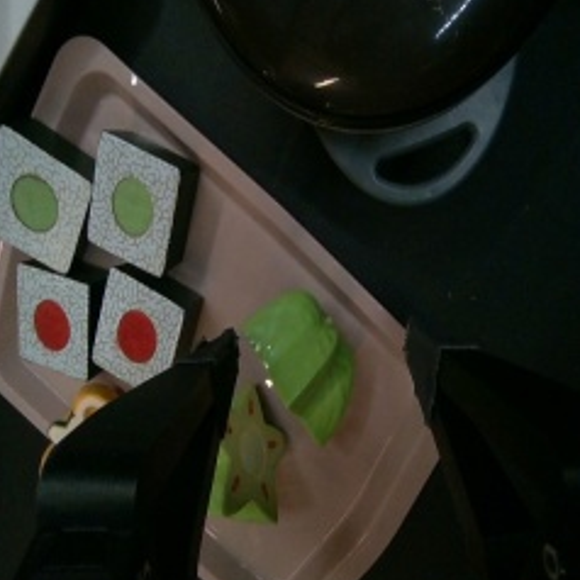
> So how far away from us is the spot at pixel [556, 257] in this picture (cm)? Use a full sentence.
Relative to the camera, the spot at pixel [556, 257] sits at a depth of 16.3 centimetres.
> So how far away from us is the spot at pixel [439, 244] in this picture (cm)? Use a full sentence.
Relative to the camera, the spot at pixel [439, 244] sits at a depth of 17.1 centimetres.
> So how far away from us is the spot at pixel [288, 456] in this picture (cm)? Use a full sentence.
Relative to the camera, the spot at pixel [288, 456] sits at a depth of 20.2 centimetres.
> So how far away from us is the spot at pixel [374, 106] in this picture (cm)? Use a full sentence.
Relative to the camera, the spot at pixel [374, 106] sits at a depth of 10.9 centimetres.
> So how far away from us is the spot at pixel [106, 264] in this picture (cm)? Use a full sentence.
Relative to the camera, the spot at pixel [106, 264] sits at a depth of 19.4 centimetres.
> So how far away from us is the spot at pixel [315, 264] in this picture (cm)? Use a full sentence.
Relative to the camera, the spot at pixel [315, 264] sits at a depth of 17.1 centimetres.
> What's the distance to the spot at pixel [327, 391] from the camera position (cm)? Use a full sentence.
The spot at pixel [327, 391] sits 16.2 centimetres from the camera.
> For the log: distance between the spot at pixel [327, 391] and the spot at pixel [556, 257] (cm)? Use a full sentence.
Going straight from the spot at pixel [327, 391] to the spot at pixel [556, 257] covers 10.8 centimetres.
